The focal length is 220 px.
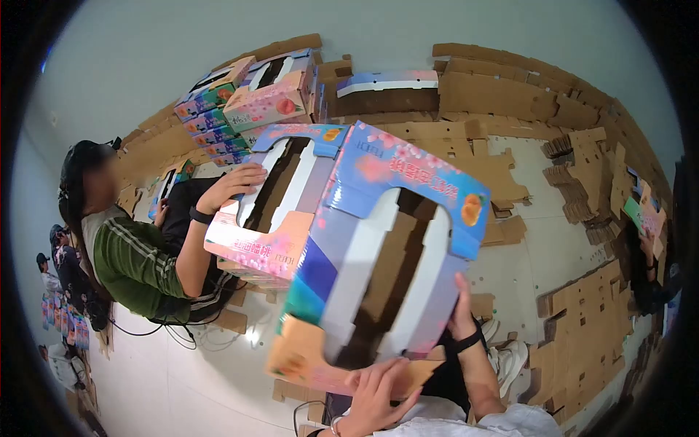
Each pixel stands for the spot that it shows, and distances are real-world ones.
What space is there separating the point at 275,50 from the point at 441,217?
104.2cm

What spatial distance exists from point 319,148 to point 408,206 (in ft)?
0.844

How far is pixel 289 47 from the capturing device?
80.8 cm

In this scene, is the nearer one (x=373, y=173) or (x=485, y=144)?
(x=373, y=173)

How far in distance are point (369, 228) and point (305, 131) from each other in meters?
0.380

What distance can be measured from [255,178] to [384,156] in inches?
12.65

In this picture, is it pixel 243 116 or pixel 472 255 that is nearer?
pixel 472 255

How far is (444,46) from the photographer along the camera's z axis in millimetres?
758

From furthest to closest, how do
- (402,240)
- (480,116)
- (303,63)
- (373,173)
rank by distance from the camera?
1. (480,116)
2. (303,63)
3. (402,240)
4. (373,173)

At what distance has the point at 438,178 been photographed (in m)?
0.308

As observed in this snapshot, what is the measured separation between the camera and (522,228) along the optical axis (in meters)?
0.699

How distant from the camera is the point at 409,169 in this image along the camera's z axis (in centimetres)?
30.2

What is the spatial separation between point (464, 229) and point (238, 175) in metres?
0.463

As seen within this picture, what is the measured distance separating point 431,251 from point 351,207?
131mm

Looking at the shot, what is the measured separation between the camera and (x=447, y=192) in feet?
1.009

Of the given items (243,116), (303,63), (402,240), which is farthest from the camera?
(303,63)

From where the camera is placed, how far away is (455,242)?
29.9 centimetres

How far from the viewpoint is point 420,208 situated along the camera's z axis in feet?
1.282

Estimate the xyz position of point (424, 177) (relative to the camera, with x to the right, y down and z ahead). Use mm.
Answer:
(105, -51, 304)

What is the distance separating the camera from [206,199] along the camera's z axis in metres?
0.446

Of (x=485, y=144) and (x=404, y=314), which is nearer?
(x=404, y=314)

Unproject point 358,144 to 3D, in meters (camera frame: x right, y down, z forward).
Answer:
(0.010, -0.092, 0.290)

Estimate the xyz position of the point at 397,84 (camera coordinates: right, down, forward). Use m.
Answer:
(0.211, -0.578, 0.865)
